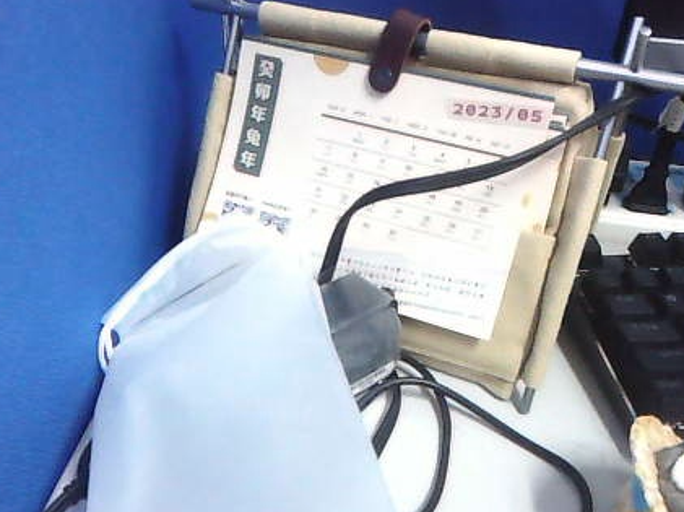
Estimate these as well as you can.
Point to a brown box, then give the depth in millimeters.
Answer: Not in frame.
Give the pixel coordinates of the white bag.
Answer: (226,447)
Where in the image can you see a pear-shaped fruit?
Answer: Not in the image.
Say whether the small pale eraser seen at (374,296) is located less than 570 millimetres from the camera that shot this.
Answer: Not in frame.
